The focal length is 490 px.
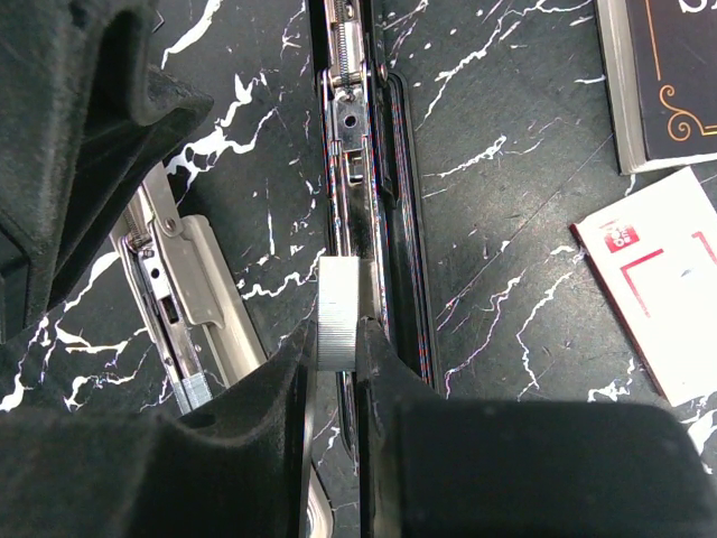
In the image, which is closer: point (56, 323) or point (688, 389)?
point (688, 389)

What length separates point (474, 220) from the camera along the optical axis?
0.182 metres

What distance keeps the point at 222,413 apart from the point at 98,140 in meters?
0.066

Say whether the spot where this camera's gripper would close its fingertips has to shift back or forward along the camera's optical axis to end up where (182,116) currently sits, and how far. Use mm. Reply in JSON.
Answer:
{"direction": "back", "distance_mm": 22}

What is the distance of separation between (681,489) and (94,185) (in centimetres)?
11.8

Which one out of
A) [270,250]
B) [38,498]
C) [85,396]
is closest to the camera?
[38,498]

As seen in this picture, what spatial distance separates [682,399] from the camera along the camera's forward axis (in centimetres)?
15.5

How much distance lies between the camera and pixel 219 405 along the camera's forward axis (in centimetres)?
8.3

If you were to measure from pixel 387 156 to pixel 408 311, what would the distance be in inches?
2.15

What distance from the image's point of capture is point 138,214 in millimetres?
194

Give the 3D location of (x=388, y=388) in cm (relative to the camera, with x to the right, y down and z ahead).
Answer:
(0.6, 2.2, 9.0)

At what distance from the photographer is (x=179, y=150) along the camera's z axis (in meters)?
0.216

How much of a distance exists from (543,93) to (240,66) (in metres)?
0.124

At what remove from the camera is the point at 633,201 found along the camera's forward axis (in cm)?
15.7

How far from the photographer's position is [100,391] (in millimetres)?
233

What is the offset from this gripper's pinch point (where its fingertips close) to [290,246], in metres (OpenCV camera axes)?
(-0.022, -0.029, 0.054)

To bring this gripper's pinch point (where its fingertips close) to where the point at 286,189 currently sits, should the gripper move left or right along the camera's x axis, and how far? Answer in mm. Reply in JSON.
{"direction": "left", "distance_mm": 24}

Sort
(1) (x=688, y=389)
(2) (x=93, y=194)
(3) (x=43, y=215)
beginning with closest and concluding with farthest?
(3) (x=43, y=215) < (2) (x=93, y=194) < (1) (x=688, y=389)

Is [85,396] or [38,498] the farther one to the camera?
[85,396]

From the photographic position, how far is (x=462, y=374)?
185 millimetres

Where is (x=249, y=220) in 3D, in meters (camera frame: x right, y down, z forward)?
(-0.046, -0.021, 0.208)

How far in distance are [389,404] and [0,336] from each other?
0.084 m

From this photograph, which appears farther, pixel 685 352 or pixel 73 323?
pixel 73 323

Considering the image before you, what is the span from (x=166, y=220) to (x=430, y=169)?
0.344 feet

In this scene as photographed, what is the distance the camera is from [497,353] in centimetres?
18.1

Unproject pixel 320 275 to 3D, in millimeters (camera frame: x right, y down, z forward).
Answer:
(-12, 2, 151)

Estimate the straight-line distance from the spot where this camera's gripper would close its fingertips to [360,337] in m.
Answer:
0.022
